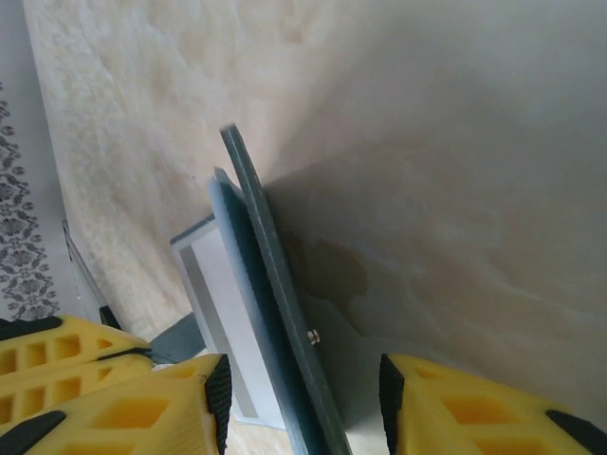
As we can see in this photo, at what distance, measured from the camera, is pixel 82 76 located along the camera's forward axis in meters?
0.308

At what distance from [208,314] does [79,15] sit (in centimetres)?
25.3

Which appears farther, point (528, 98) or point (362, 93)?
point (362, 93)

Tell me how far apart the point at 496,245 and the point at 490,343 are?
0.025 metres

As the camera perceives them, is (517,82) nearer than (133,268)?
Yes

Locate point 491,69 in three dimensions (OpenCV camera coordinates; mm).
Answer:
(38, -33, 75)

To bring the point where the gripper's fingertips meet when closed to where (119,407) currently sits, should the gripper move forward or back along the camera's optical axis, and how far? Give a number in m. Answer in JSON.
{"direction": "back", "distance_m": 0.025}

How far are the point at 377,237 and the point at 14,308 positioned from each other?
0.744m

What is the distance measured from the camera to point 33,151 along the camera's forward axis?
1.759 ft

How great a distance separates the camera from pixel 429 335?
10.3 centimetres

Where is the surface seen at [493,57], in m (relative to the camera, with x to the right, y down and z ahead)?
(0.038, -0.035, 0.074)

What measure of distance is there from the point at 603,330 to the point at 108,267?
448 mm

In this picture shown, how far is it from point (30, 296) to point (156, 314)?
476mm

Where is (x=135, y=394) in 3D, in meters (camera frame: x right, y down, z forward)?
(-0.032, 0.031, 0.069)

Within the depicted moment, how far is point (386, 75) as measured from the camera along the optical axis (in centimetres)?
9.3

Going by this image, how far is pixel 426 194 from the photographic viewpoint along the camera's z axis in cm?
9.3

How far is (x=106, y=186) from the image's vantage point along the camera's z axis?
1.103 feet

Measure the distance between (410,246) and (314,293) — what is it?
0.160 ft

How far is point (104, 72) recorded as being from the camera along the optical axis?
261 millimetres

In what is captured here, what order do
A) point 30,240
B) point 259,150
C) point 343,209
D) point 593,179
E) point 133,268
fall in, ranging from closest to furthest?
point 593,179
point 343,209
point 259,150
point 133,268
point 30,240

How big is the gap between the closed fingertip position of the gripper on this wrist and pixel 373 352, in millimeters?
37

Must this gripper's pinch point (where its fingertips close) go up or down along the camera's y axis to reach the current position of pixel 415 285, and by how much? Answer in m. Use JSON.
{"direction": "up", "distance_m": 0.020}

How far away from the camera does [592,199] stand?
6.8cm

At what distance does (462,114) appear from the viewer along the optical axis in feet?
0.268

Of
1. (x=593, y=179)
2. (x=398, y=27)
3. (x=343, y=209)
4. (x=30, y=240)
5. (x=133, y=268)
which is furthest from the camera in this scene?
(x=30, y=240)

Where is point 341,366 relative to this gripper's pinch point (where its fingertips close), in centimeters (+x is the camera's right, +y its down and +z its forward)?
(1.3, 1.4, 4.3)

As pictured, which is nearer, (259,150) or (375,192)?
(375,192)
